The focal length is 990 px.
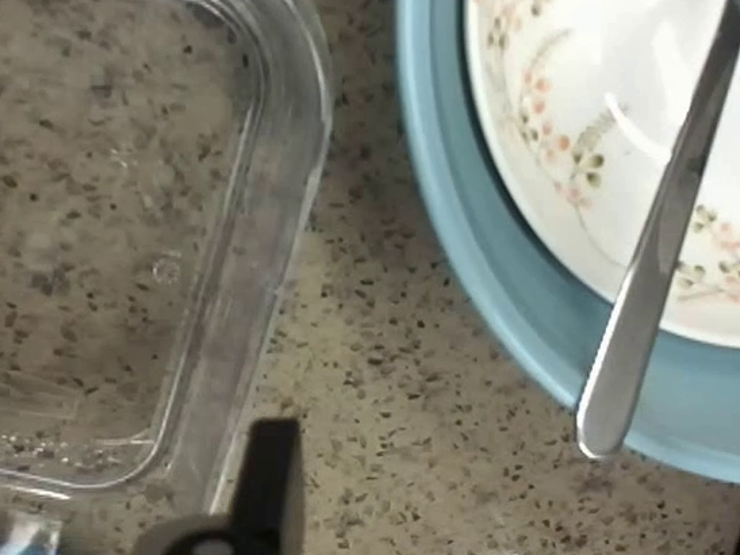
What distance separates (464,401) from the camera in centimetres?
32.1

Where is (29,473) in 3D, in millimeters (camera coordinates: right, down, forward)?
(-107, 62, 310)

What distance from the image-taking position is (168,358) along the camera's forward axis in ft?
0.999

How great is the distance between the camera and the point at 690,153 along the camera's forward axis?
270 millimetres

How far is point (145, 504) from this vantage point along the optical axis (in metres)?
0.317

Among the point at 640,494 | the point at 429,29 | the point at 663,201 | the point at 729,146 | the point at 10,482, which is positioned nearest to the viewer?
the point at 429,29

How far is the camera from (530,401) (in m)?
0.324

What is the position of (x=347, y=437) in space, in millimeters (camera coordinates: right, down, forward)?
(-7, 52, 320)

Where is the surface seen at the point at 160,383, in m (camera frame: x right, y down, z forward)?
(-0.065, 0.033, 0.306)

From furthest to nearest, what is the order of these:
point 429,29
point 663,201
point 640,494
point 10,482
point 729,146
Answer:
point 640,494 > point 10,482 > point 729,146 > point 663,201 > point 429,29

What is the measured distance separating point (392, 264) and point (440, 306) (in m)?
0.021

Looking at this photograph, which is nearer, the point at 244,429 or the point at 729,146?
the point at 729,146

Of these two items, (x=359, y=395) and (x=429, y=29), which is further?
(x=359, y=395)

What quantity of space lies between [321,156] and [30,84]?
3.21 inches

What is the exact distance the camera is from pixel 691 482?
34.1 cm

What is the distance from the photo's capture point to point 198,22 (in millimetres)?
279

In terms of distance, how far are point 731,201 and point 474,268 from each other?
11.3 centimetres

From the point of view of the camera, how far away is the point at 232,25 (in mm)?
281

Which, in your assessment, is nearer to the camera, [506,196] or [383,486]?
[506,196]

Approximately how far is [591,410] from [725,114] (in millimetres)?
110

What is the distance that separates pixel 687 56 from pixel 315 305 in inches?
5.02

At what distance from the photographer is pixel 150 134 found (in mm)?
286

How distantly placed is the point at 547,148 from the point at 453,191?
0.072m
